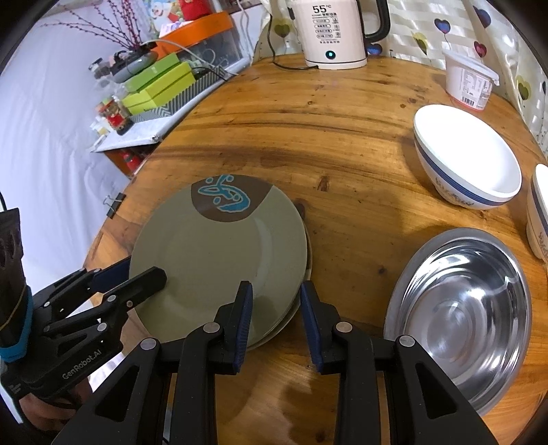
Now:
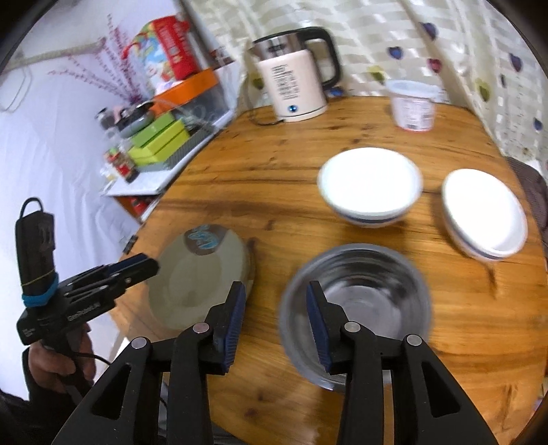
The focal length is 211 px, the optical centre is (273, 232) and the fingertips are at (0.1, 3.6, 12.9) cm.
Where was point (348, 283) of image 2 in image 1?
[443, 280]
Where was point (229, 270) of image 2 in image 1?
[275, 247]
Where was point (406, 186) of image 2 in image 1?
[501, 166]
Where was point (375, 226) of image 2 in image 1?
[479, 206]
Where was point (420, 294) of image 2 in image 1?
[522, 301]
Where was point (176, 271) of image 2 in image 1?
[177, 241]
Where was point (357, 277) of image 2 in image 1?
[454, 274]
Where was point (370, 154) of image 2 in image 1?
[460, 116]
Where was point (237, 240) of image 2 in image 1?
[287, 203]
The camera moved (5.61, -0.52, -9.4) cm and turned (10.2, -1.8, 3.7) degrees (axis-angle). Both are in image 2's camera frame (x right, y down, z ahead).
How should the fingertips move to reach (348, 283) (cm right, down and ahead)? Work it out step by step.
Match in image 1: (443, 280)
Lens distortion: too large to triangulate
Depth by eye ≈ 19.3 cm
Right of the camera ≈ 7.3 cm
Down from the camera ≈ 5.1 cm
Offset = (right, down, depth) - fingertips = (7.3, 5.1, 19.3) - (0.1, 3.6, 12.9) = (7.2, 1.5, 6.4) cm
Between the fingers? no
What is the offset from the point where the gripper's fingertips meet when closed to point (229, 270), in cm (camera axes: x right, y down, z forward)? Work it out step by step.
Match in image 1: (275, 247)
Lens distortion: small
Without the rotation = (275, 247) rotated by (-10.2, 1.8, -3.7) degrees = (284, 285)
Disparity in x = 284 - 229 = 55 px
Pixels from centre = 284 - 273 = 11 px
Depth = (focal length * move right - pixels from centre * move ahead) / disparity = (211 * 5.61 - 11 * (-9.4)) / 55 = (1183.71 - (-103.4)) / 55 = 1287.11 / 55 = 23.4 cm
Right of the camera ≈ -5.0 cm
Down from the camera ≈ 4.3 cm
Offset = (right, down, depth) - fingertips = (-5.0, 4.3, 23.4) - (0.1, 3.6, 12.9) = (-5.1, 0.7, 10.5) cm
Between the fingers? no
